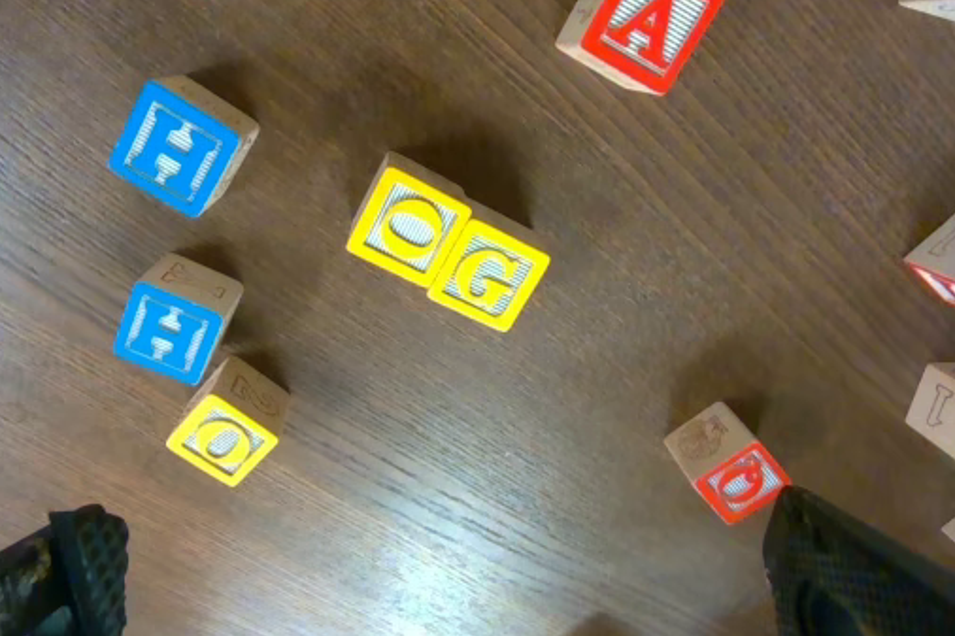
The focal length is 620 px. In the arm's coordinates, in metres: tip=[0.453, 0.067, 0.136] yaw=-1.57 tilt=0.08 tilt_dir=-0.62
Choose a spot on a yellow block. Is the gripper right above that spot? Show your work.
Yellow block: at (491, 272)
Where the gripper would land: (409, 288)
Gap right in the picture ≈ 0.027 m
Gap up in the picture ≈ 0.005 m
Picture right, in the arm's axes = (cos(yaw), sin(yaw)) = (cos(-1.57), sin(-1.57)) = (0.001, -1.000)
Picture up, in the arm's axes = (-sin(yaw), cos(yaw)) = (1.000, 0.001)
Move = gap right × picture right + gap up × picture up = 0.027 × (0.001, -1.000) + 0.005 × (1.000, 0.001) = (0.005, -0.027) m
New position = tip + move = (0.453, 0.067) + (0.005, -0.027) = (0.458, 0.040) m
Distance to move = √(0.005² + (-0.027)²) = 0.027 m
Lined up (within 0.02 m)? 0.027 ≥ 0.02, so no
